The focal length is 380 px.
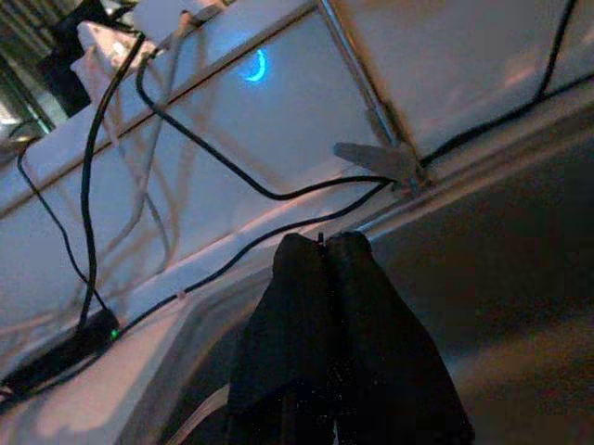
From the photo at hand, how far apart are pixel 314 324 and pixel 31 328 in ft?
1.977

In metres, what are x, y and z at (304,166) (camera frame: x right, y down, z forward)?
(0.009, -0.061, 0.427)

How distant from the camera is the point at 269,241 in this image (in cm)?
44.4

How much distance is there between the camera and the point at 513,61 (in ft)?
1.243

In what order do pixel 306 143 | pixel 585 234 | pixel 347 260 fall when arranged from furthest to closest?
pixel 306 143 → pixel 585 234 → pixel 347 260

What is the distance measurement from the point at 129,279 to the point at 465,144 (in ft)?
1.465

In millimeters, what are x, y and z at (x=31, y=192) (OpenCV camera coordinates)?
(-315, -32, 435)

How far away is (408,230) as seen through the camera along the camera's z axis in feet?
1.095

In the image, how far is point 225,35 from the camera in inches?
14.21

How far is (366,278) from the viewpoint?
0.075 meters

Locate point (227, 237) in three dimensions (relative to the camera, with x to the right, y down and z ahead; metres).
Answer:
(-0.086, 0.023, 0.462)

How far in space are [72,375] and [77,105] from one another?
0.328 meters

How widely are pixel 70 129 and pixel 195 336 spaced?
26.5 centimetres

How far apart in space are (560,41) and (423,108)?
0.131 meters

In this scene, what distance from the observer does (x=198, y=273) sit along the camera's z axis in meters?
0.466

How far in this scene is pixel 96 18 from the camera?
0.418 meters

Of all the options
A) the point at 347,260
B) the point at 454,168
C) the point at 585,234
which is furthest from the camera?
the point at 454,168

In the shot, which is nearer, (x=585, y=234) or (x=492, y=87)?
(x=585, y=234)

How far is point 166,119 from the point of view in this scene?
1.068ft

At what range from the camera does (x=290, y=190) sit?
0.439 meters

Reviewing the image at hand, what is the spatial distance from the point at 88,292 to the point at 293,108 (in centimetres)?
30.7

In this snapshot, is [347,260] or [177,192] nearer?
[347,260]

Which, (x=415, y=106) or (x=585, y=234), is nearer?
(x=585, y=234)
